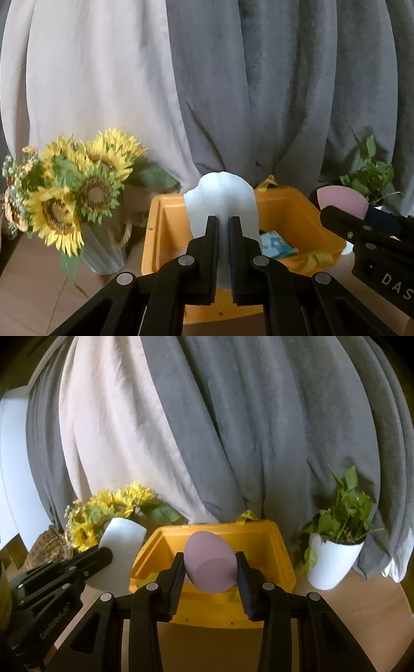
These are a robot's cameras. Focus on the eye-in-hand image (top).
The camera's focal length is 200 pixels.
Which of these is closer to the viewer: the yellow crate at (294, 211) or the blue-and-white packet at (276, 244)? The blue-and-white packet
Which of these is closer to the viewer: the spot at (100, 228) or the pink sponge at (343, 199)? The pink sponge at (343, 199)
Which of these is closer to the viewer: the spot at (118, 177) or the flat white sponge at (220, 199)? The flat white sponge at (220, 199)
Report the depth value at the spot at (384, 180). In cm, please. 27.5 centimeters
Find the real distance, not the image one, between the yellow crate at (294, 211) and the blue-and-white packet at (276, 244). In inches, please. 4.5 inches
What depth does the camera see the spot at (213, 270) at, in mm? 74 millimeters
